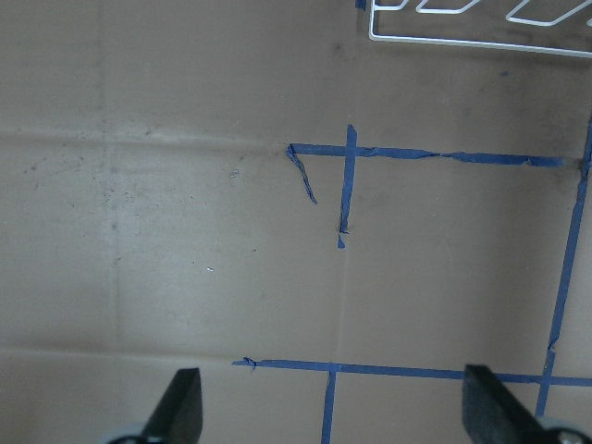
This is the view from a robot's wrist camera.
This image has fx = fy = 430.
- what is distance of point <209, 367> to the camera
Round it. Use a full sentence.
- From the viewpoint of this photo, point <209, 367> is 49 centimetres away.
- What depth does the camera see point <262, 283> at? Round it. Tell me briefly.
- The camera depth at point <262, 283> is 47 centimetres.
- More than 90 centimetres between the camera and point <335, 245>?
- No.
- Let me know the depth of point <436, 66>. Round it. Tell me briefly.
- The distance between the lens and point <436, 66> is 42 centimetres.
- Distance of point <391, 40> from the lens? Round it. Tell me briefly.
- The distance from the camera to point <391, 40> is 41 centimetres.
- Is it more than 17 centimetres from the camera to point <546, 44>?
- Yes.
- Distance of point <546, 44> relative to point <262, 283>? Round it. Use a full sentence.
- Measured point to point, point <262, 283> and point <546, 44> are 37 centimetres apart.
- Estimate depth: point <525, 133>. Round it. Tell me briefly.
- The image puts point <525, 133> at a depth of 43 centimetres.
